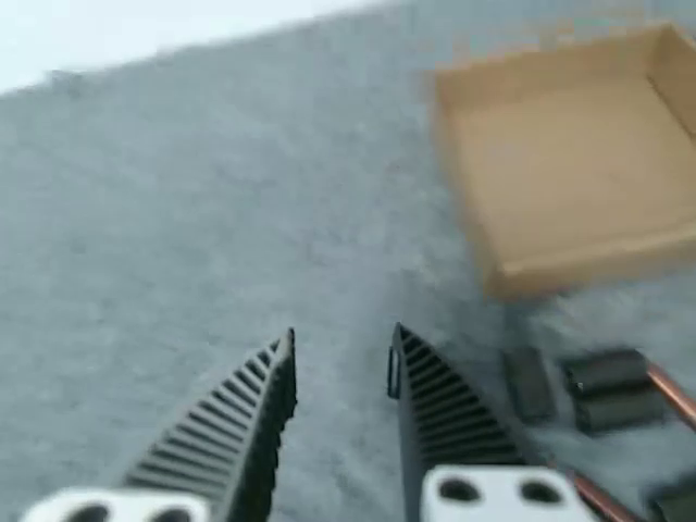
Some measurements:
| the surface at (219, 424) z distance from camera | 9cm |
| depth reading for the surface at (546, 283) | 24cm |
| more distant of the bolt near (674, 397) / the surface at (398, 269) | the surface at (398, 269) |
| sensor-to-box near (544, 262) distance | 24cm |
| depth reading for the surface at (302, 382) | 25cm |
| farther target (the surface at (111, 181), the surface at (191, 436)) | the surface at (111, 181) |
